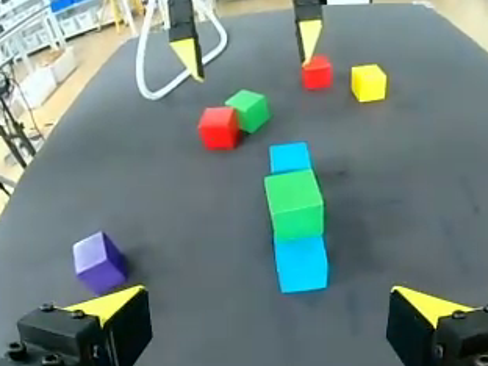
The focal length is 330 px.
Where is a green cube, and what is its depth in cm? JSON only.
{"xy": [293, 194], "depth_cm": 18.8}
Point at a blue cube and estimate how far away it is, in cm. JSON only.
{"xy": [299, 258], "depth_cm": 19.1}
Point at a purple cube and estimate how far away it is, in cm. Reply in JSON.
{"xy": [99, 261], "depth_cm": 20.0}
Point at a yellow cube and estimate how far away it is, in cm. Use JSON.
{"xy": [369, 78], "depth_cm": 33.4}
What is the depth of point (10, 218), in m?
0.285
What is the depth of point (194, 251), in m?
0.238
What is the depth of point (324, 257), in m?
0.190
